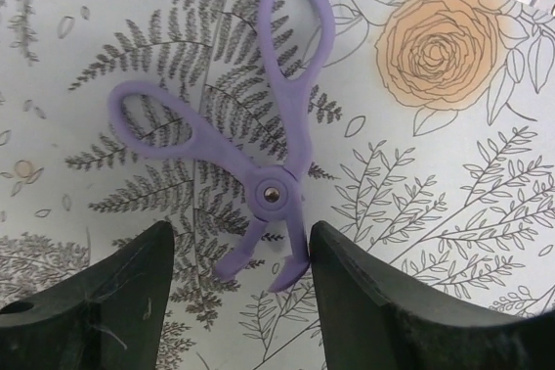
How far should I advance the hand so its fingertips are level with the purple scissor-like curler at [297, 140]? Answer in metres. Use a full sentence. Measured along the approach axis, the fingertips are short of the purple scissor-like curler at [297, 140] by 0.024 metres.
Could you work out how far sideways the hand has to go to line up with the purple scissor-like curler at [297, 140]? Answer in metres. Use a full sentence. The sideways correction needed to align the end effector with the purple scissor-like curler at [297, 140] is 0.020 metres right.
